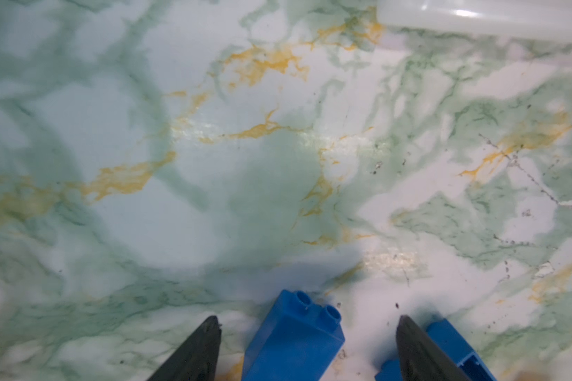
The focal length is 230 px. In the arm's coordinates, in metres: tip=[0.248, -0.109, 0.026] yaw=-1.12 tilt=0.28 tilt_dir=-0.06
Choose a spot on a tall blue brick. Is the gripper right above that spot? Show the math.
Tall blue brick: pixel (292, 347)
Where the gripper would land: (304, 328)
Offset right in the image ≈ -0.005 m
Offset up in the image ≈ -0.009 m
Image right, in the arm's axes = (cos(yaw), sin(yaw)) = (cos(-1.12), sin(-1.12)) = (0.436, -0.900)
Image up, in the arm's axes = (-sin(yaw), cos(yaw)) = (0.900, 0.436)
Move = offset right · image right + offset up · image up = -0.005 · (0.436, -0.900) + (-0.009) · (0.900, 0.436) = (-0.010, 0.001) m
New position = tip + move = (0.248, -0.109) + (-0.010, 0.001) = (0.238, -0.108) m
Distance to move = √((-0.010)² + 0.001²) = 0.010 m
Lined up (within 0.02 m)? 0.010 < 0.02, so yes
